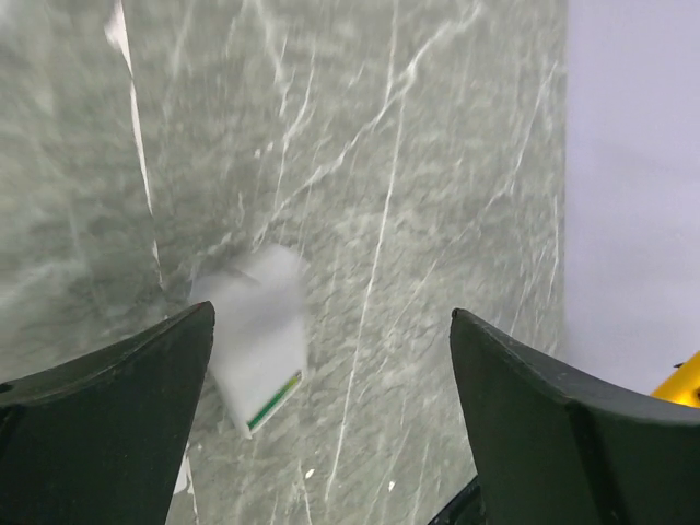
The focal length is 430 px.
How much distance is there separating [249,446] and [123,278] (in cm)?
13.4

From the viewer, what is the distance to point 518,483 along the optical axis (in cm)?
9.0

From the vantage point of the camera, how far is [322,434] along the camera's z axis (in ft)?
1.040

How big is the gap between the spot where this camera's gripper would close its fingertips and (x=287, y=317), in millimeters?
139

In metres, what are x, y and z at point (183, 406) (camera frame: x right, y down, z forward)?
(-0.047, 0.040, 0.122)

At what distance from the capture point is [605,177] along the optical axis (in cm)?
62.6

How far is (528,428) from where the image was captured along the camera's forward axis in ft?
0.279

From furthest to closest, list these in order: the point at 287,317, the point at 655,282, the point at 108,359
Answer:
1. the point at 655,282
2. the point at 287,317
3. the point at 108,359

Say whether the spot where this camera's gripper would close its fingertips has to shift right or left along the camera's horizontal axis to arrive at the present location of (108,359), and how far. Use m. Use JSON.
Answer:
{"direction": "left", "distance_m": 0.047}

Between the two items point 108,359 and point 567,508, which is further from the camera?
point 108,359

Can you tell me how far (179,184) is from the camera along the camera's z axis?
0.753 feet

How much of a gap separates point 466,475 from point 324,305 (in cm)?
30.7

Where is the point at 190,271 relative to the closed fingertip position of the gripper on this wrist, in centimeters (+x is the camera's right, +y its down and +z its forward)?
(-8.2, -1.4, 8.8)

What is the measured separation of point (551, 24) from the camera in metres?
0.557

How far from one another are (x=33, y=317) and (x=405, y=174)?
276 mm

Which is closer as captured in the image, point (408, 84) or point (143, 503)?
point (143, 503)

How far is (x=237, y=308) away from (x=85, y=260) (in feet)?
0.277

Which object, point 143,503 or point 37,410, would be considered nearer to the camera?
point 37,410

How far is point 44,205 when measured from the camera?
188mm

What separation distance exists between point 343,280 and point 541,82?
42.0 cm

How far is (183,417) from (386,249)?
25.0cm

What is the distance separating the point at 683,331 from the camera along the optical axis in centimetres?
59.3

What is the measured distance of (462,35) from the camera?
41.1 cm

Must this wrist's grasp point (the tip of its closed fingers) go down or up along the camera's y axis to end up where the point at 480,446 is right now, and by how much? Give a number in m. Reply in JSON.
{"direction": "down", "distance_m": 0.032}

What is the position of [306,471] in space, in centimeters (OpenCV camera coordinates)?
(-3.0, 15.0, 30.8)

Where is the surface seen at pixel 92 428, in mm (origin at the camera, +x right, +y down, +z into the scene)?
(-48, 31, 79)

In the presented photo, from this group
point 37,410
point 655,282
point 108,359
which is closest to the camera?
point 37,410
